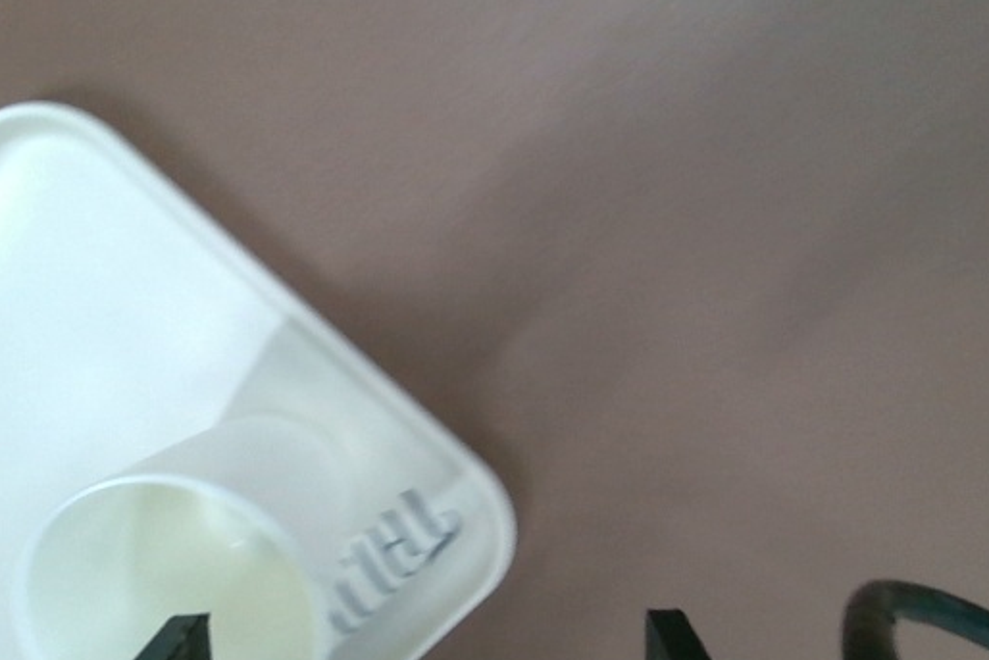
Along the tool axis, the cup located at (224, 528) sits beyond the tool tip by 9.7 cm.
The cup located at (224, 528) is positioned to the gripper's left.
